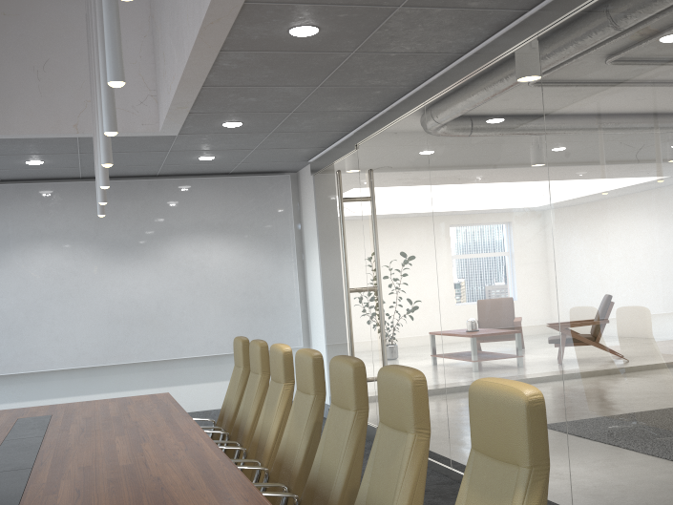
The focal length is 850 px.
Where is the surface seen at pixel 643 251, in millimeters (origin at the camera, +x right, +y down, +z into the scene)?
(1715, -5, 4705)

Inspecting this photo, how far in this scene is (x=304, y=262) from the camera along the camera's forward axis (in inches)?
484

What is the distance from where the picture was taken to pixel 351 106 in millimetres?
8232

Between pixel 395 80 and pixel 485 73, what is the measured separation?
3.58 feet

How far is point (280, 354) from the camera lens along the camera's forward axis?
5700 millimetres

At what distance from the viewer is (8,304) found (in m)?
11.0

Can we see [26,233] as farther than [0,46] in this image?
Yes

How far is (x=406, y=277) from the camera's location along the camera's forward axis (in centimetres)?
828

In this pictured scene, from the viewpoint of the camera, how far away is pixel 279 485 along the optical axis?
4716mm

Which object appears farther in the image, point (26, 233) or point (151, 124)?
point (26, 233)

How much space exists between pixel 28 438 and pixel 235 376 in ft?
6.78

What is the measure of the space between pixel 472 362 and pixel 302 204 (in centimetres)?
574

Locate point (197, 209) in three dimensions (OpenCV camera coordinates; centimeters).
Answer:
(-192, -59, 1177)

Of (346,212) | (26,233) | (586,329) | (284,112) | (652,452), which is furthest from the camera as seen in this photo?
(26,233)

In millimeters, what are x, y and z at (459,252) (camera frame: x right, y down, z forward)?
(1028, 1, 7055)

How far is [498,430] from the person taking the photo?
2.75 meters

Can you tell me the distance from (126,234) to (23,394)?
2.51 meters

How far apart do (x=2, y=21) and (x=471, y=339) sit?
5.45 m

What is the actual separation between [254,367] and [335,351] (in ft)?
14.2

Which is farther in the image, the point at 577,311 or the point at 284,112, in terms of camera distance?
the point at 284,112

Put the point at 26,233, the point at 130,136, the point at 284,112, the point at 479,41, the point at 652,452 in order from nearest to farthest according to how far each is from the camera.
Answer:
the point at 652,452 < the point at 479,41 < the point at 284,112 < the point at 130,136 < the point at 26,233

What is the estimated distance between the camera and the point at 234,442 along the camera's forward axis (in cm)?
626

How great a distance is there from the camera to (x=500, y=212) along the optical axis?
6.32m
